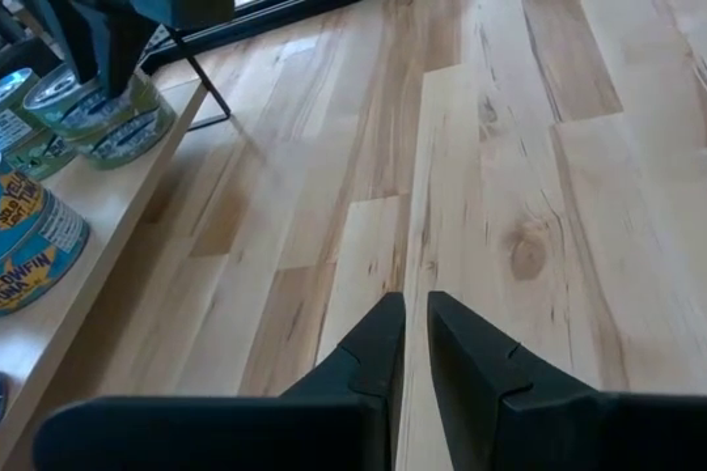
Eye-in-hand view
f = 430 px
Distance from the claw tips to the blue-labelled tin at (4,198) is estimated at 10 inches.
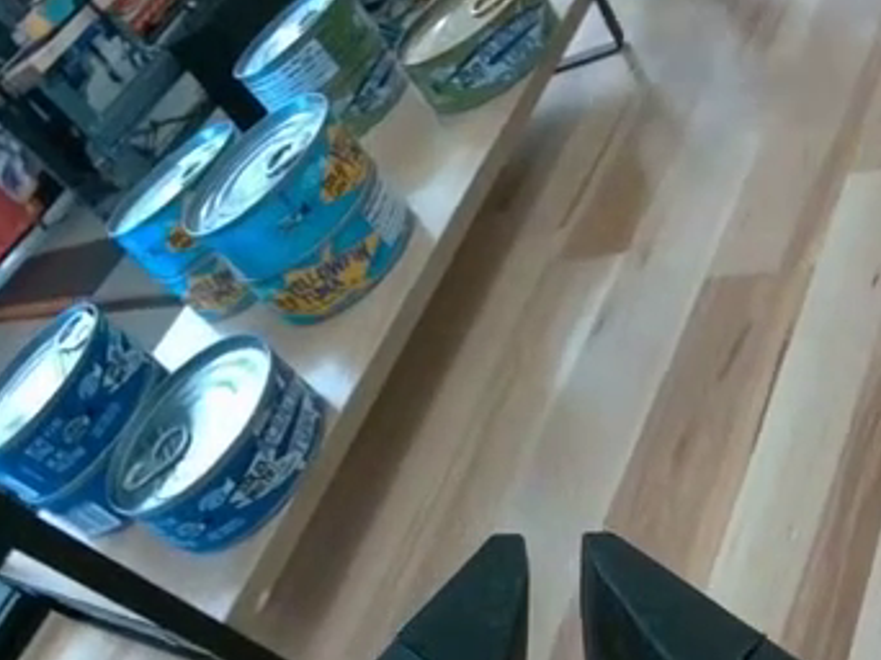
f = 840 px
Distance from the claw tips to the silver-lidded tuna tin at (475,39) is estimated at 15 inches.
